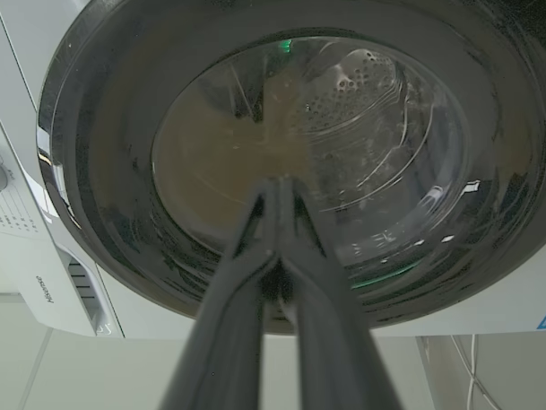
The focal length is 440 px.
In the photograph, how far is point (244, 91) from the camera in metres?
0.399

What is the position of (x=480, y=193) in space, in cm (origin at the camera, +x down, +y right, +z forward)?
(-1.2, 20.1, 42.7)

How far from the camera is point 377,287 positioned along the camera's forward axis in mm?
530

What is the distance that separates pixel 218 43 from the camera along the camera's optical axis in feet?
0.987

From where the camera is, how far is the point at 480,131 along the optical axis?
376 millimetres

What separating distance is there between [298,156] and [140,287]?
0.222m

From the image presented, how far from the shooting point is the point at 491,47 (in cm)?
31.0

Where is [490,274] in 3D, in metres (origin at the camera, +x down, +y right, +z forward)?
(0.076, 0.237, 0.485)

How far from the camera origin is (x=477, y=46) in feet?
1.015

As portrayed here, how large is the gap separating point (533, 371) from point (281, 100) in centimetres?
80.2

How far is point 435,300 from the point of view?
0.520 m

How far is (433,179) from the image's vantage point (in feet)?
1.475

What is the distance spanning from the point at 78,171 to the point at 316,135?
0.229 meters

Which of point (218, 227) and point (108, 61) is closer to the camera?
point (108, 61)

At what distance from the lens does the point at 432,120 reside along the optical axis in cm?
40.0

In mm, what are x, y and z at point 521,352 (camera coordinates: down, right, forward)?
(302, 510, 920)

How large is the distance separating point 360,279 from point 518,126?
252 millimetres

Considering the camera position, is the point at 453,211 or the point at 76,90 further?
the point at 453,211

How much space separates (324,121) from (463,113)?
0.441 feet

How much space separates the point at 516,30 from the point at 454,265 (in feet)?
0.890
